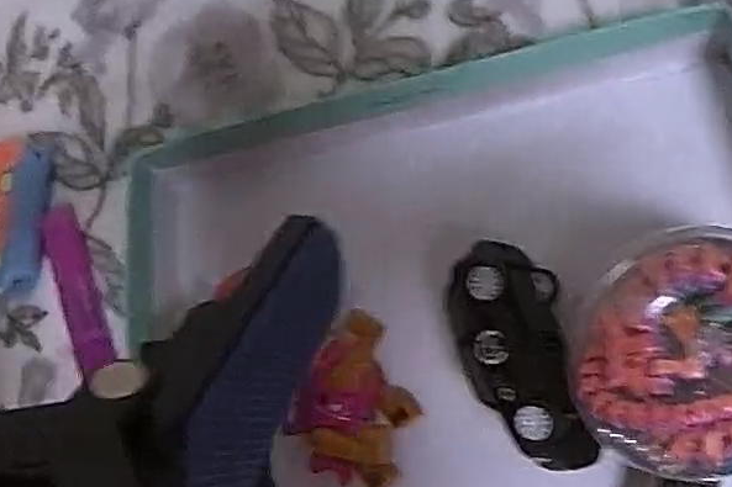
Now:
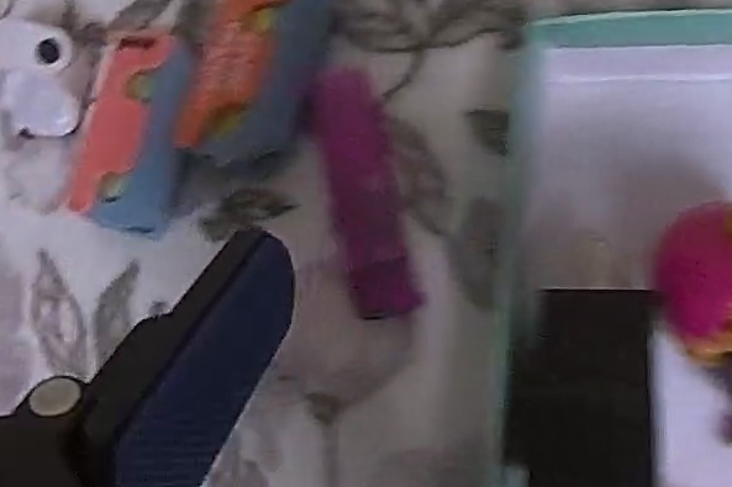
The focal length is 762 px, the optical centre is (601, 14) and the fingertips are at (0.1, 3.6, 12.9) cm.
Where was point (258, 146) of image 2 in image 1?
[12, 275]
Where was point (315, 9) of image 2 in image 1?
[36, 167]
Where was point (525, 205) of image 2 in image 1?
[145, 290]
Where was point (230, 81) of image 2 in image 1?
out of view
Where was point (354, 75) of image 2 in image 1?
[66, 210]
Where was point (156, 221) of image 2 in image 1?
out of view
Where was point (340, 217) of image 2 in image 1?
[66, 315]
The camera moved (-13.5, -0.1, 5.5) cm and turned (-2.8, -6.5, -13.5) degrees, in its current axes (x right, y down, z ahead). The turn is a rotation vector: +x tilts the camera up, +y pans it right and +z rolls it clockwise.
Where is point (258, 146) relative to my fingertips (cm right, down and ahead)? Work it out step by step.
Same point in image 1: (12, 275)
Lens distortion: too large to triangulate
Depth ≈ 21.5 cm
Right of the camera ≈ -10.5 cm
Down from the camera ≈ 4.0 cm
Offset = (right, down, depth) − fingertips = (-10.5, 4.0, 21.5) − (0.1, 3.6, 12.9) = (-10.6, 0.4, 8.6) cm
Would the fingertips close on that exact spot? no
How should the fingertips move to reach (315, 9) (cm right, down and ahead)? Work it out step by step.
Same point in image 1: (36, 167)
Lens distortion: too large to triangulate
Depth ≈ 24.0 cm
Right of the camera ≈ -9.5 cm
Down from the camera ≈ -0.2 cm
Offset = (right, down, depth) − fingertips = (-9.5, -0.2, 24.0) − (0.1, 3.6, 12.9) = (-9.6, -3.8, 11.1) cm
Would the fingertips close on that exact spot? no
